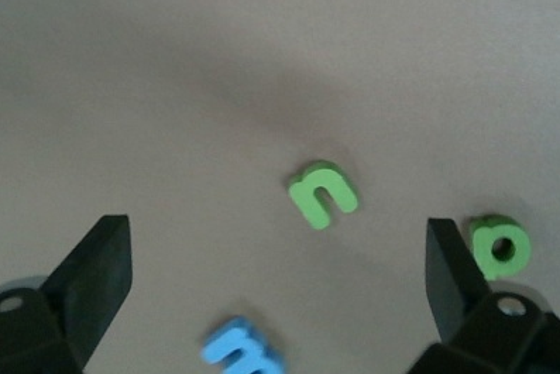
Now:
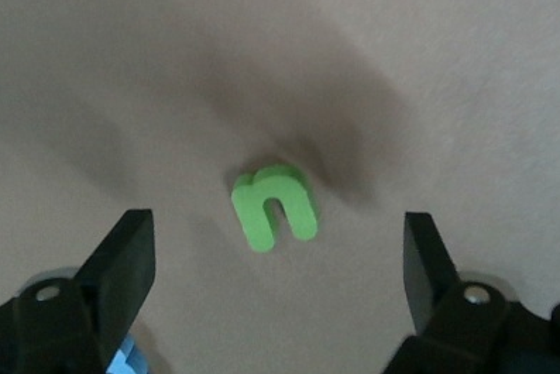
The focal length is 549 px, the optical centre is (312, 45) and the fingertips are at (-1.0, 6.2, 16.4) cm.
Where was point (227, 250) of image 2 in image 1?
[290, 229]
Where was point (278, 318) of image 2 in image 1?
[348, 277]
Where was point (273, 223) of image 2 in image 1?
[325, 206]
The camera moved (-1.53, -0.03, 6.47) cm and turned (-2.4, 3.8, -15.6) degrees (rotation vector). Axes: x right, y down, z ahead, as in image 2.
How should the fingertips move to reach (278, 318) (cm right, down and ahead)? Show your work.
Same point in image 1: (348, 277)
Lens distortion: small
With the camera's turn undone = (348, 277) rotated by (2.4, -3.8, 15.6) degrees = (252, 247)
Disparity in y = 247 - 318 = -71 px
Pixels from centre = 247 - 45 = 202 px
Depth = (focal length · move down - pixels from centre · move ahead) / disparity = (549 · (-0.03) - 202 · 6.47) / (-71) = (-16.47 - 1306.94) / (-71) = -1323.41 / (-71) = 18.6 cm
Right of the camera = (x - centre x) · depth / focal length = (278 - 312) · 18.6 / 549 = -1.2 cm
Down from the camera = (y - centre y) · depth / focal length = (318 - 45) · 18.6 / 549 = 9.2 cm
Offset = (right, down, depth) - fingertips = (-1.2, 9.2, 18.6) - (-1.0, 6.2, 16.4) = (-0.2, 3.0, 2.2) cm
Between the fingers? no
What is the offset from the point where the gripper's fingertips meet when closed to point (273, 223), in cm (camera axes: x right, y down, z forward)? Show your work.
Same point in image 1: (325, 206)
Lens distortion: small
With the camera's turn undone = (325, 206) rotated by (2.4, -3.8, 15.6) degrees = (249, 175)
Disparity in y = 175 - 223 = -48 px
Pixels from centre = 175 - 45 = 130 px
Depth = (focal length · move down - pixels from centre · move ahead) / disparity = (549 · (-0.03) - 130 · 6.47) / (-48) = (-16.47 - 841.1) / (-48) = -857.57 / (-48) = 17.9 cm
Right of the camera = (x - centre x) · depth / focal length = (273 - 312) · 17.9 / 549 = -1.3 cm
Down from the camera = (y - centre y) · depth / focal length = (223 - 45) · 17.9 / 549 = 5.8 cm
Offset = (right, down, depth) - fingertips = (-1.3, 5.8, 17.9) - (-1.0, 6.2, 16.4) = (-0.3, -0.4, 1.5) cm
Between the fingers? no
